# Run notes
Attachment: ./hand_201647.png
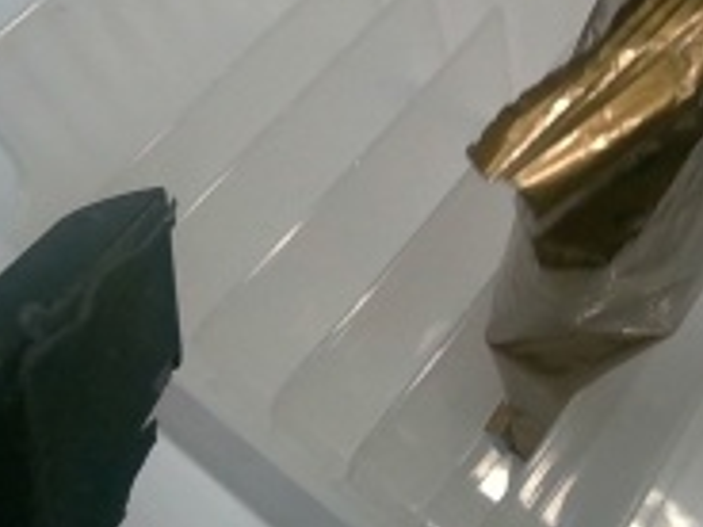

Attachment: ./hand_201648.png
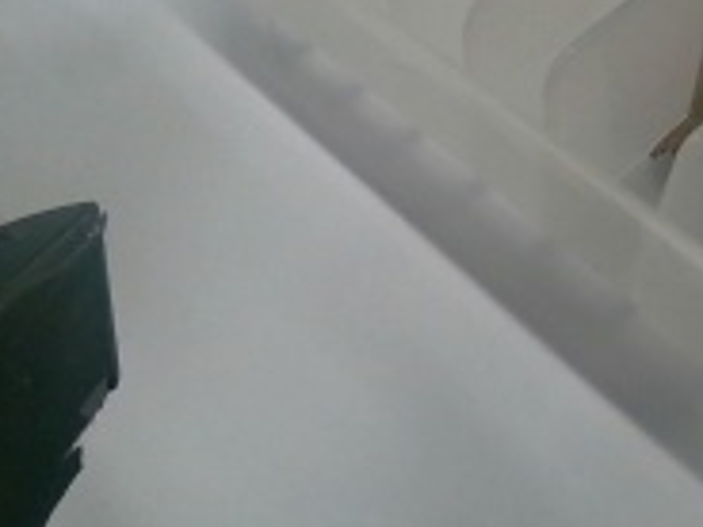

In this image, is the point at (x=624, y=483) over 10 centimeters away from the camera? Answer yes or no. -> yes
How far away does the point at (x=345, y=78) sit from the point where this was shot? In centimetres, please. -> roughly 24.5 centimeters
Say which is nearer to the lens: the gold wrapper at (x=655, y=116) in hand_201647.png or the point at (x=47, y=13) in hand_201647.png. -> the gold wrapper at (x=655, y=116) in hand_201647.png
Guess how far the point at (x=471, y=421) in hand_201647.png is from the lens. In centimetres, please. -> roughly 22.1 centimeters
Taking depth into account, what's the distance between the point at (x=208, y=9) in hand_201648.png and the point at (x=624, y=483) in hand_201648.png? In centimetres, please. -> roughly 19.0 centimeters
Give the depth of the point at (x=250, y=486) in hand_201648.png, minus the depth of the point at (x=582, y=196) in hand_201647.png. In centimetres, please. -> 10.5 centimeters
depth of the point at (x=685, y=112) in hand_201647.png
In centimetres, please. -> roughly 8.2 centimeters
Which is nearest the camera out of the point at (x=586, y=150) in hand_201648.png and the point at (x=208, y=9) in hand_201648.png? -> the point at (x=586, y=150) in hand_201648.png
